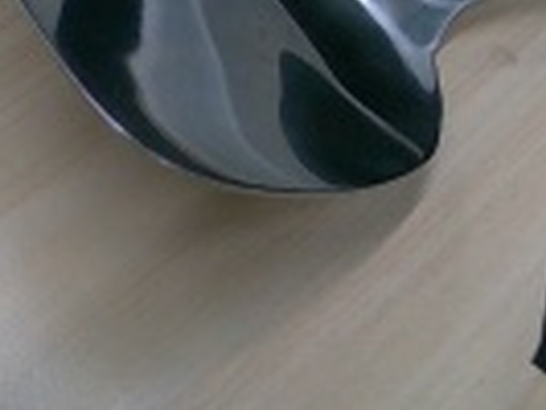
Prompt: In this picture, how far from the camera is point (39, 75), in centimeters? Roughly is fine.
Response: ~17 cm

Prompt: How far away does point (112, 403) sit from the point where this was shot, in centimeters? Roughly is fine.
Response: ~14 cm

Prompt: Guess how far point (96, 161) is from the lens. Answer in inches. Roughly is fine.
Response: ~6 in

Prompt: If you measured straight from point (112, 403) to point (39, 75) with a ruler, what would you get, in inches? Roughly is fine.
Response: ~3 in

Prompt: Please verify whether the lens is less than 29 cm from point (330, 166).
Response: yes

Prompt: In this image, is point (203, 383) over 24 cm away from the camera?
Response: no

